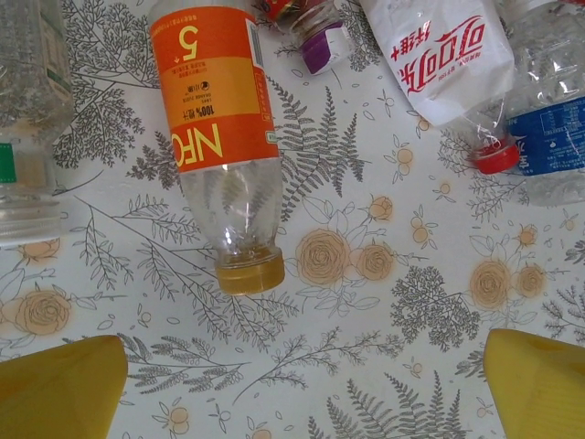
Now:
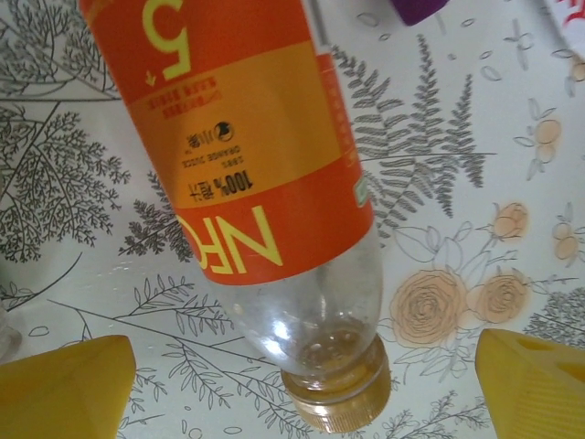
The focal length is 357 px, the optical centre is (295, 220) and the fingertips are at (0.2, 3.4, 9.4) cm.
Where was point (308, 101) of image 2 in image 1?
[246, 82]
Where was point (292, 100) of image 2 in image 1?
[238, 79]
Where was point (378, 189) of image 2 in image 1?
[294, 169]
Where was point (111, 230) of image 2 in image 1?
[125, 160]
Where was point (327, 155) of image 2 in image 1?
[252, 109]
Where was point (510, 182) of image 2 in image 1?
[381, 182]
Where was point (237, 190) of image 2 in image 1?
[206, 114]
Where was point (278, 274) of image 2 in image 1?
[219, 162]
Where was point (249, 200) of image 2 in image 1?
[211, 120]
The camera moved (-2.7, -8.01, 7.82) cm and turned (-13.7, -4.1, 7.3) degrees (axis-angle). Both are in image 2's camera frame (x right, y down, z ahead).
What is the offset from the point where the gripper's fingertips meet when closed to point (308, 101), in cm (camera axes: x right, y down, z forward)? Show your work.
Same point in image 1: (246, 82)
Lens distortion: small
Corrected for the turn = (246, 82) rotated by (13.7, 4.1, -7.3) degrees = (242, -19)
Parallax in y = -19 - 101 = -120 px
Pixels from centre = -19 - 220 = -239 px
Depth = (focal length · move down - pixels from centre · move ahead) / parallax = (357 · (-8.01) - (-239) · 7.82) / (-120) = (-2859.57 - (-1868.98)) / (-120) = -990.59 / (-120) = 8.3 cm
Right of the camera = (x - centre x) · depth / focal length = (308 - 295) · 8.3 / 357 = 0.3 cm
Down from the camera = (y - centre y) · depth / focal length = (101 - 220) · 8.3 / 357 = -2.8 cm
Offset = (right, down, depth) - fingertips = (0.3, -2.8, 8.3) - (0.2, 3.4, 9.4) = (0.1, -6.2, -1.1) cm
Between the fingers? no
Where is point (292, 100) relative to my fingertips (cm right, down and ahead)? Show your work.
Same point in image 1: (238, 79)
Lens distortion: small
Corrected for the turn = (238, 79) rotated by (13.7, 4.1, -7.3) degrees = (233, -21)
Parallax in y = -21 - 100 = -121 px
Pixels from centre = -21 - 220 = -241 px
Depth = (focal length · move down - pixels from centre · move ahead) / parallax = (357 · (-8.01) - (-241) · 7.82) / (-121) = (-2859.57 - (-1884.62)) / (-121) = -974.95 / (-121) = 8.1 cm
Right of the camera = (x - centre x) · depth / focal length = (292 - 295) · 8.1 / 357 = -0.1 cm
Down from the camera = (y - centre y) · depth / focal length = (100 - 220) · 8.1 / 357 = -2.7 cm
Offset = (right, down, depth) - fingertips = (-0.1, -2.7, 8.1) - (0.2, 3.4, 9.4) = (-0.3, -6.1, -1.3) cm
Between the fingers? no
